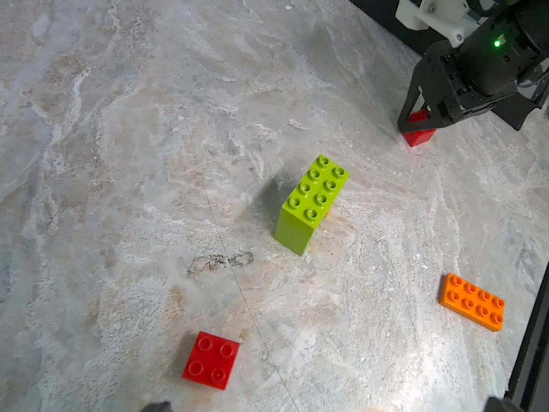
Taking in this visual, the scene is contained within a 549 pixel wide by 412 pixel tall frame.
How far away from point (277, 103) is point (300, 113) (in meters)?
0.028

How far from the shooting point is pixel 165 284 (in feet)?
0.918

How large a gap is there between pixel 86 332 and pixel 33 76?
248 millimetres

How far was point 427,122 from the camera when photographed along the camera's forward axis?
1.114 feet

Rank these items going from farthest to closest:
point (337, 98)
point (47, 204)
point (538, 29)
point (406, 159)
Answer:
point (337, 98)
point (406, 159)
point (47, 204)
point (538, 29)

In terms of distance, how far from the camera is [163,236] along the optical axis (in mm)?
299

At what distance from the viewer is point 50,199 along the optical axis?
307 mm

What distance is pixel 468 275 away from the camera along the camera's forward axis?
1.004 feet

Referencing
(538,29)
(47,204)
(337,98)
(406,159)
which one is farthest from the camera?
(337,98)

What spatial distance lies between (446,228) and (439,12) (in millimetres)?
216

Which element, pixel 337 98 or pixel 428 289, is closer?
pixel 428 289

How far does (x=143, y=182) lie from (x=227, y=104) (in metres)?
0.122

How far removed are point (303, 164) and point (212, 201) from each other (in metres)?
0.101

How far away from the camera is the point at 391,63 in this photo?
0.450 meters

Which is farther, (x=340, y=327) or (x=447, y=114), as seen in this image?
(x=447, y=114)

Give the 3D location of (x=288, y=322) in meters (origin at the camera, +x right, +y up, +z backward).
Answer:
(0.013, -0.095, -0.271)

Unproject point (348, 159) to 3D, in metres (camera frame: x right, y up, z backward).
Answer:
(0.085, 0.049, -0.360)

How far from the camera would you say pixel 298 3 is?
48.2 cm

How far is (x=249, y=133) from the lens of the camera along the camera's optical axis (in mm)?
362

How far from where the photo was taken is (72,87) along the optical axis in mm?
364

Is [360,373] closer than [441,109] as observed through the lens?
Yes

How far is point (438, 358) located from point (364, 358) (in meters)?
0.072

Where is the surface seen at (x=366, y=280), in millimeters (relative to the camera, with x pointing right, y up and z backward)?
(89, -67, -294)
